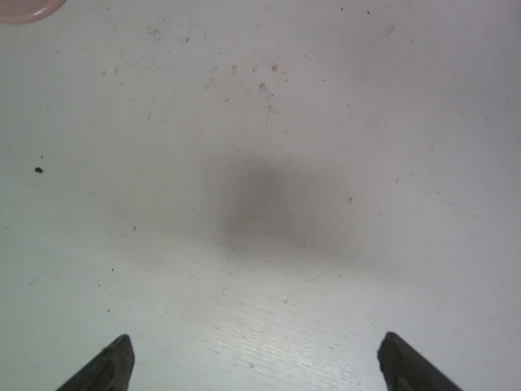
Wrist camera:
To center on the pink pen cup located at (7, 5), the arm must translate left.
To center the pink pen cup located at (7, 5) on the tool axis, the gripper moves 16 cm left and 12 cm up.
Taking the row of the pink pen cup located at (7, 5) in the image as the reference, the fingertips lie below it.
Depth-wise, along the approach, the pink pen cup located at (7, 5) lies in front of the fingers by 13 cm.
